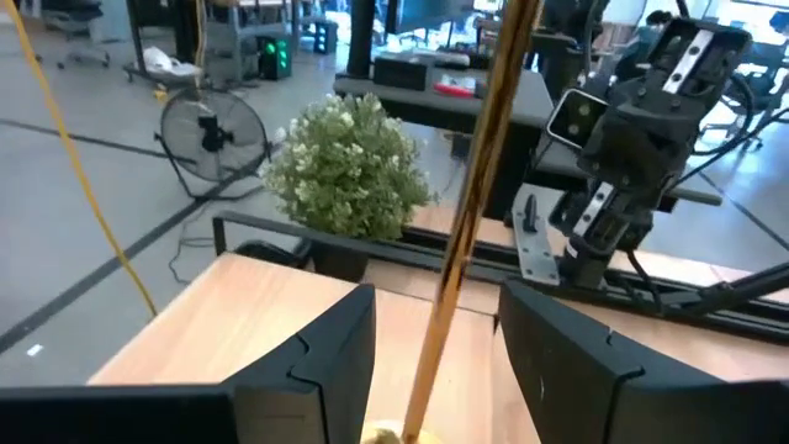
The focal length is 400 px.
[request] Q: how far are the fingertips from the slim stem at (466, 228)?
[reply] 2.7 centimeters
